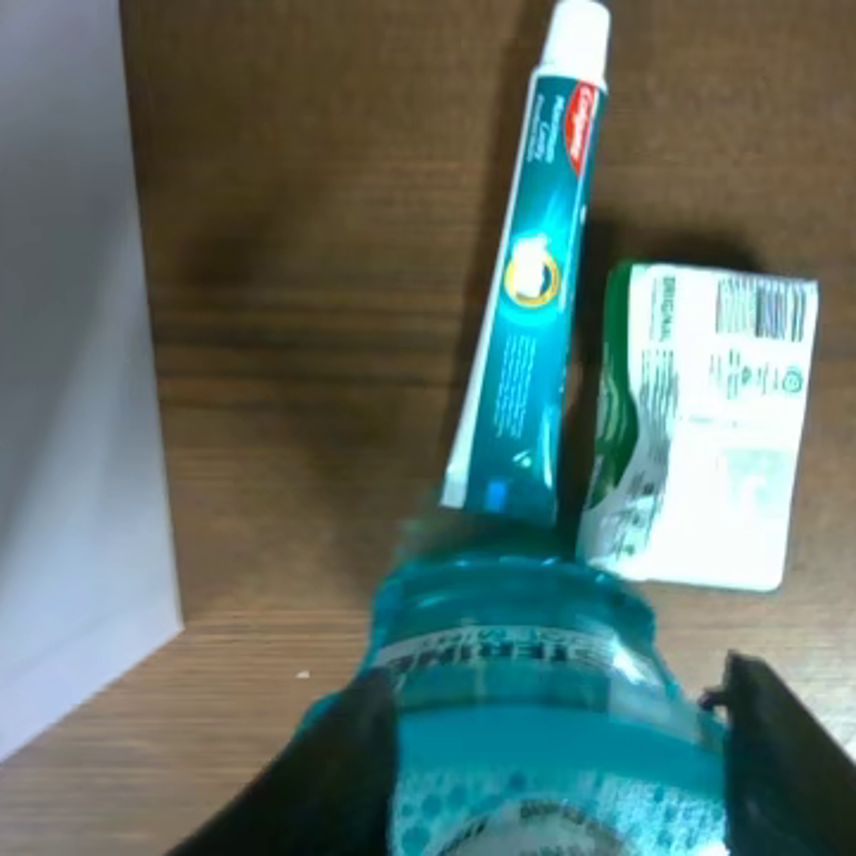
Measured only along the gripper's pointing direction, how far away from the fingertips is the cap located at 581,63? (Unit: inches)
6.3 inches
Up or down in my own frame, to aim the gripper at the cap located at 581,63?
up
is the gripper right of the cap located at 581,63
no
